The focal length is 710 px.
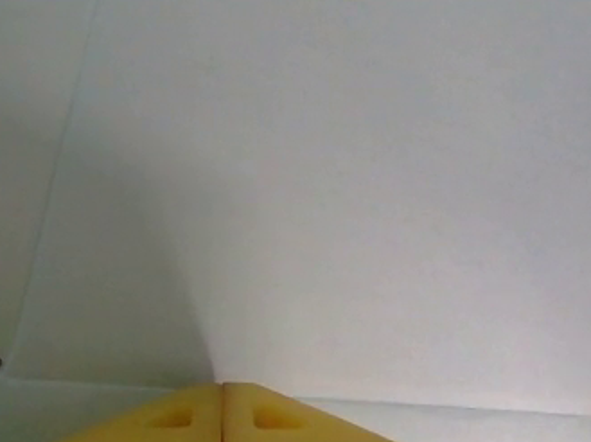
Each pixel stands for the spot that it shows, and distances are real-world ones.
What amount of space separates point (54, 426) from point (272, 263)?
0.119ft

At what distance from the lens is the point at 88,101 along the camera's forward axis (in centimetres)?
8.3

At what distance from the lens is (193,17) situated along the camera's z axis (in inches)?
3.51

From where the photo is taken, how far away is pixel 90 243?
0.279ft

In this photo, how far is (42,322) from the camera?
3.25 inches

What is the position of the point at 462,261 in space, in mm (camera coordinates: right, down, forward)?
(28, 7, 124)

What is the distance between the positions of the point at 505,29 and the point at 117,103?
0.236 feet

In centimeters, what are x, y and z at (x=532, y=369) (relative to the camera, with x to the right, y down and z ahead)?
(4.3, 2.7, 13.8)

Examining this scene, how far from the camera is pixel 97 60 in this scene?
8.2 centimetres

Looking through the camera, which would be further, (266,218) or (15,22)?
(266,218)

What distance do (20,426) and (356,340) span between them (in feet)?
0.171

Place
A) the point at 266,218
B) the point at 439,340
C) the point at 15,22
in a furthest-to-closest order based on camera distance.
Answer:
the point at 439,340, the point at 266,218, the point at 15,22

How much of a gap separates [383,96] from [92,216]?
0.162 feet

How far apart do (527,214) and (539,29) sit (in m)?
0.033

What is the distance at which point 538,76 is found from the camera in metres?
0.130

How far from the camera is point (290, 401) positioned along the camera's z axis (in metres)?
0.085

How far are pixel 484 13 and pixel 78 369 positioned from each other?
0.282ft

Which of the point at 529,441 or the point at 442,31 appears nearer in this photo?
the point at 442,31

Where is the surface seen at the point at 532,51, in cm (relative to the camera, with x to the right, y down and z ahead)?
(4.2, -3.0, 12.8)

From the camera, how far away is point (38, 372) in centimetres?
8.3

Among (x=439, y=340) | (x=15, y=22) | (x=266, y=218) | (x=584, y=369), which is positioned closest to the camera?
(x=15, y=22)

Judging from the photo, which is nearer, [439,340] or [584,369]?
[439,340]

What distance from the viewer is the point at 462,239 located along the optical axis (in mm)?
123
